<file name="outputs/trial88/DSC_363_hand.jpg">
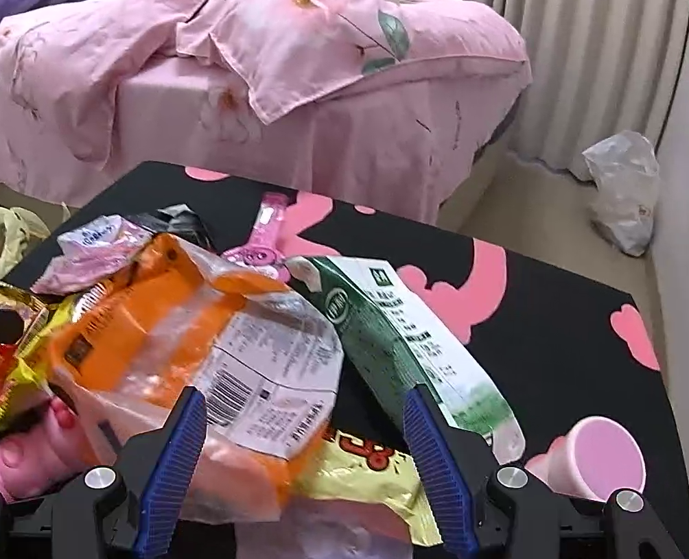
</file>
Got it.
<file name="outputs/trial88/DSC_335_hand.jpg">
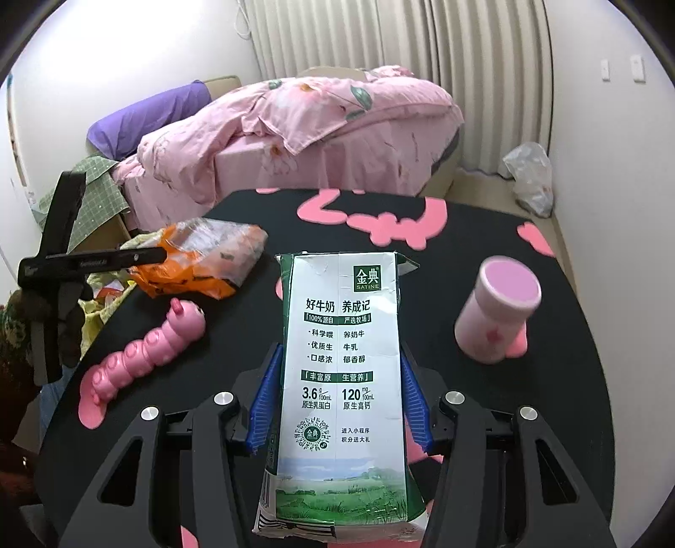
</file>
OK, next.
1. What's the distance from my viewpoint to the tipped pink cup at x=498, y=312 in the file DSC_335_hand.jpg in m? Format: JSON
{"value_m": 0.146}
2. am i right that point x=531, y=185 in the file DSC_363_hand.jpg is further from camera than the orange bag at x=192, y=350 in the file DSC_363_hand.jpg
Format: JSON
{"value": true}
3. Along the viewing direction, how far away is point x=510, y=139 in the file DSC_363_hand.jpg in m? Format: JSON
{"value_m": 1.944}
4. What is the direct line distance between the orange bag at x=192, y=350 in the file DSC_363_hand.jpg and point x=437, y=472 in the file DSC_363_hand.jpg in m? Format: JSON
{"value_m": 0.137}
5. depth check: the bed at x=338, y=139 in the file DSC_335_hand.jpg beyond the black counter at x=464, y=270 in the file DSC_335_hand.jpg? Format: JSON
{"value": true}
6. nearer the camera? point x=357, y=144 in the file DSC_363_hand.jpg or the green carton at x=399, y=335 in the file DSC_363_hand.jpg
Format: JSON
{"value": "green carton at x=399, y=335 in the file DSC_363_hand.jpg"}
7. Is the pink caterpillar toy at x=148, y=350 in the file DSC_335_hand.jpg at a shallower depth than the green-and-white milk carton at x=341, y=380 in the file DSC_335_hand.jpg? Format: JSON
{"value": false}
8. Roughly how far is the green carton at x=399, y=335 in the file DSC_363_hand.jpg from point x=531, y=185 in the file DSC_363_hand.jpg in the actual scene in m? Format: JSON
{"value_m": 1.772}
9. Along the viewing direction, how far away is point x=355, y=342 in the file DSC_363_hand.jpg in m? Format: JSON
{"value_m": 0.226}
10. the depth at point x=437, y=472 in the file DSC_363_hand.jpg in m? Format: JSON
{"value_m": 0.088}
